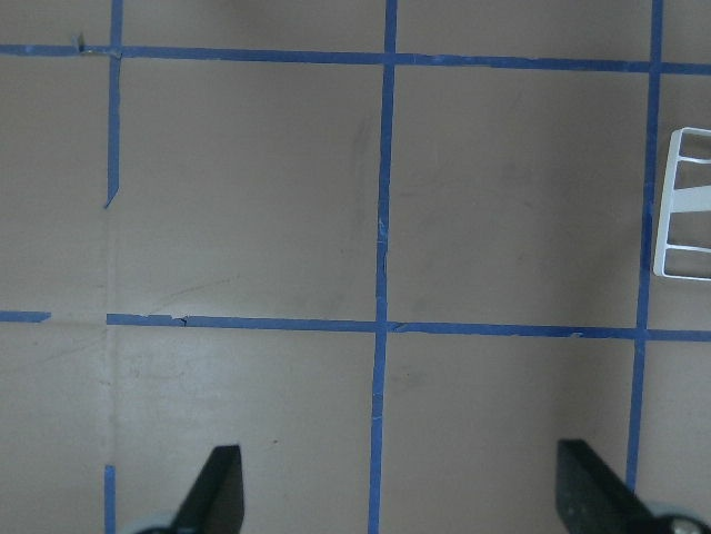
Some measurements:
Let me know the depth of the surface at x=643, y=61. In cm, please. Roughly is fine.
Looks like 46 cm.

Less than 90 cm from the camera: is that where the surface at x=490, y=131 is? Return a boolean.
true

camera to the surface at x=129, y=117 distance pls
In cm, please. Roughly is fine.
That's 46 cm.

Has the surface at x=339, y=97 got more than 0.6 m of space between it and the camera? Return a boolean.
false

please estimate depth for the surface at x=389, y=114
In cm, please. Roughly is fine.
46 cm, roughly.

